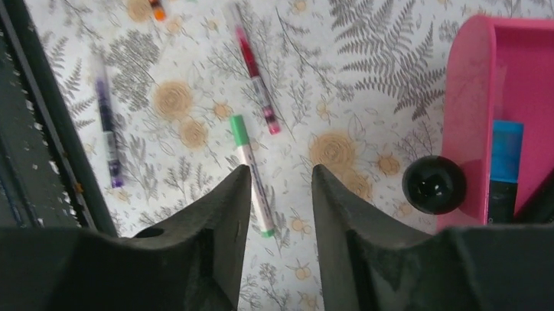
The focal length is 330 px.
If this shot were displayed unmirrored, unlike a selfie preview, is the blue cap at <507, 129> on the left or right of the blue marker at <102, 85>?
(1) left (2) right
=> 2
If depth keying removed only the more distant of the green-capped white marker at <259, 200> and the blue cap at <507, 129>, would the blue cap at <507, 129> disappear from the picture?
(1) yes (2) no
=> 2
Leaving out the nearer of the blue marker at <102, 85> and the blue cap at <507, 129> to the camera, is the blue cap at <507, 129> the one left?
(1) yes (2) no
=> 2
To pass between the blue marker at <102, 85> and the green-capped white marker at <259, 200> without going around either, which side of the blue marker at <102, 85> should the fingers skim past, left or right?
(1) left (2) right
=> 2
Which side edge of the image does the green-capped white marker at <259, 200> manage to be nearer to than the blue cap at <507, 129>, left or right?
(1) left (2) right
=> 1
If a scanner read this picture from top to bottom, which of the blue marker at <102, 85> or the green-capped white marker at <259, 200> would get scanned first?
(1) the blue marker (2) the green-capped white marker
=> 1
